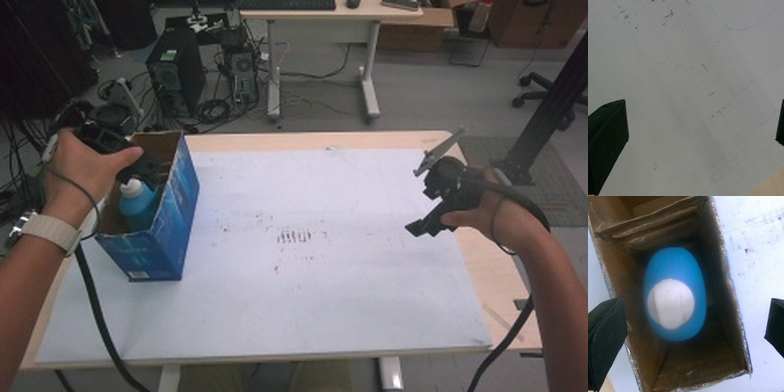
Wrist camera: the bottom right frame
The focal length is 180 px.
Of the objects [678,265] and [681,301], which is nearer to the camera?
[681,301]

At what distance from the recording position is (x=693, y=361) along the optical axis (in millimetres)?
205

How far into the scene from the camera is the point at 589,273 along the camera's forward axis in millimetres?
319

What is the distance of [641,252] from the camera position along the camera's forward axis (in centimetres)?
24.7

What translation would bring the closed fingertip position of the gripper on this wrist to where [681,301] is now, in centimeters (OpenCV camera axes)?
(-0.9, -0.2, 0.2)

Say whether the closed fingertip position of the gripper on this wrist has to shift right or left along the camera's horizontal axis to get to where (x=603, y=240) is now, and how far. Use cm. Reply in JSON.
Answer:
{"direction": "left", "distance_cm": 8.1}

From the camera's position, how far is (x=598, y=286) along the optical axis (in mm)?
319

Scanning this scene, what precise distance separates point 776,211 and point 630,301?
0.931 ft

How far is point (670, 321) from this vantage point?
11.3 cm

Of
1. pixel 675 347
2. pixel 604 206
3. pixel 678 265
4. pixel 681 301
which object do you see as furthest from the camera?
pixel 675 347

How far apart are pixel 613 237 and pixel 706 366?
0.536 ft

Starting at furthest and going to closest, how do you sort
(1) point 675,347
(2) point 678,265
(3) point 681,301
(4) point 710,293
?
1. (4) point 710,293
2. (1) point 675,347
3. (2) point 678,265
4. (3) point 681,301

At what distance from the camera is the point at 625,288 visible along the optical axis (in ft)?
0.580

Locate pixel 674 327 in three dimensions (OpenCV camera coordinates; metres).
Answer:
(-0.008, 0.022, 0.116)

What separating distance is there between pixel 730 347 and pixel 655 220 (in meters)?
0.162

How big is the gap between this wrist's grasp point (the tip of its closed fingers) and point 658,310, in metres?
0.024

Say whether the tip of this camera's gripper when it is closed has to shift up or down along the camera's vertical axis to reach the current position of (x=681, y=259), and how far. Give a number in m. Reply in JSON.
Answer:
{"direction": "up", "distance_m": 0.036}

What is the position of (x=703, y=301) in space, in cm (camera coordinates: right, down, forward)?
(1.4, 0.6, 14.7)

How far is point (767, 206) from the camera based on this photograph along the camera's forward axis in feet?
0.994

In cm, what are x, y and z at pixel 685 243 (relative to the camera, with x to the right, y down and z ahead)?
(-0.1, -7.9, 27.5)

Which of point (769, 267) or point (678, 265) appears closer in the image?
point (678, 265)

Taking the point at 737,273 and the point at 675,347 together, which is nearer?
the point at 675,347

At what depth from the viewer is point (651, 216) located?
153 mm

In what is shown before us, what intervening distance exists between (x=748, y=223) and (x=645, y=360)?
10.66 inches

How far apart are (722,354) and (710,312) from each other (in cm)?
11.3

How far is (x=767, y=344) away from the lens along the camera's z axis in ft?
1.031

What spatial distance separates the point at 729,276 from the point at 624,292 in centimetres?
10.0
